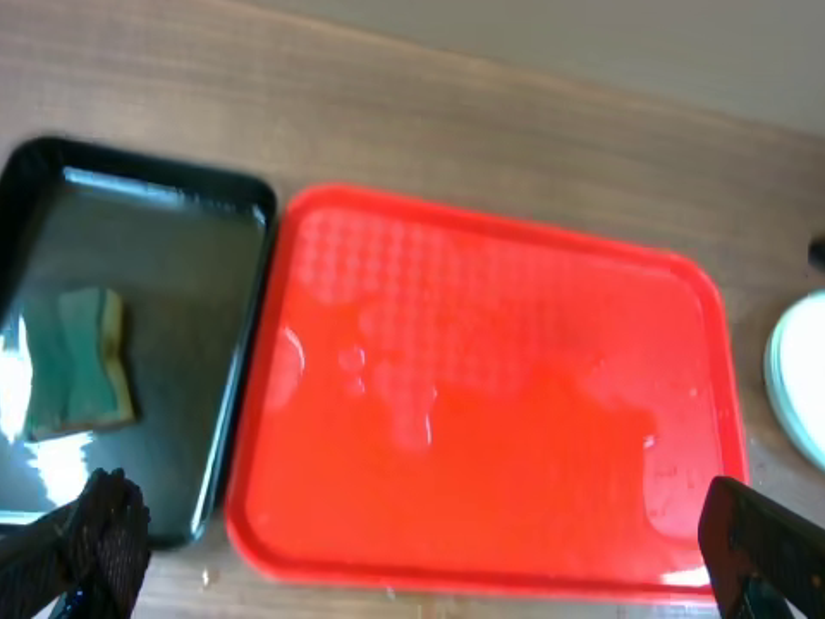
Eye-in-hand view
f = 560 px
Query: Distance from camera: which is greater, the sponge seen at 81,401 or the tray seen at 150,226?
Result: tray
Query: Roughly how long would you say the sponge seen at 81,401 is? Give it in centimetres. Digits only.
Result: 9.2
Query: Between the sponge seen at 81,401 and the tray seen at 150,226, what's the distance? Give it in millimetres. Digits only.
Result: 143
